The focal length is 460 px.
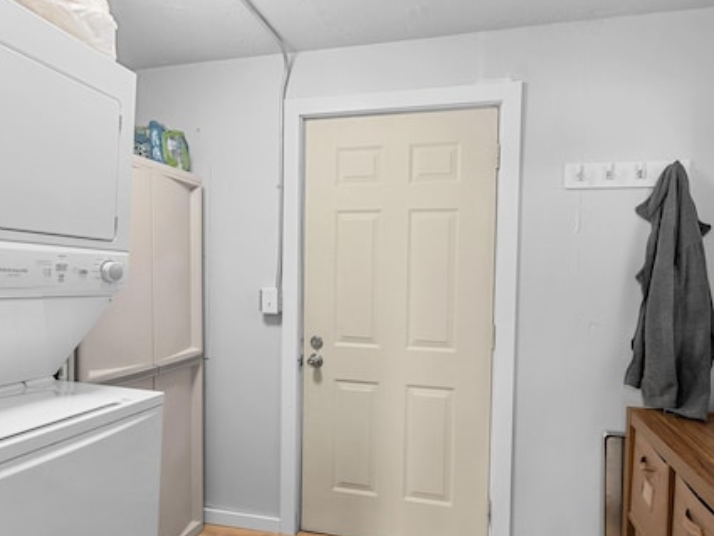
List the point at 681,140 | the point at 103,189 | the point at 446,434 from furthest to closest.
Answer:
the point at 446,434
the point at 681,140
the point at 103,189

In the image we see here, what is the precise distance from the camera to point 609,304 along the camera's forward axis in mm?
1789

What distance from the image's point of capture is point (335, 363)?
2176 mm

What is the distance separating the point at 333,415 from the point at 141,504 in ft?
3.43

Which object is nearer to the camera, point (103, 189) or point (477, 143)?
point (103, 189)

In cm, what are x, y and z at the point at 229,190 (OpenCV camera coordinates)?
(-61, -37, 231)

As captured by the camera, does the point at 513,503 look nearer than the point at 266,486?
Yes

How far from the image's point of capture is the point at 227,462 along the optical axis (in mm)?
2320

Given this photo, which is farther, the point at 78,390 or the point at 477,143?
the point at 477,143

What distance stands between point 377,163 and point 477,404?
3.85ft

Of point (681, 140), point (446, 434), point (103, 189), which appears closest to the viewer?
point (103, 189)

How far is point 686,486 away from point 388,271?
4.34 feet

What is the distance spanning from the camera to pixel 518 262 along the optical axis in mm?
1889

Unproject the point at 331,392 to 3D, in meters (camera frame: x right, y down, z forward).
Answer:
(-0.11, 0.60, 2.18)

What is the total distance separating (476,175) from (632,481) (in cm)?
134

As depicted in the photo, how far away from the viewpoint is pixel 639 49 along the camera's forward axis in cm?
176

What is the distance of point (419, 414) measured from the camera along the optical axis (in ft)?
6.75

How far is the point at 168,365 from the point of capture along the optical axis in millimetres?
2069

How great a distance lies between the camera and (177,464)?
213 centimetres

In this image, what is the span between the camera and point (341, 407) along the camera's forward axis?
7.12ft

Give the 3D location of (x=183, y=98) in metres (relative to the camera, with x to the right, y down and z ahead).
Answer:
(-0.85, -0.84, 2.38)

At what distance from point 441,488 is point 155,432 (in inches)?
51.4

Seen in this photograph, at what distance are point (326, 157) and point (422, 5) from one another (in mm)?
742
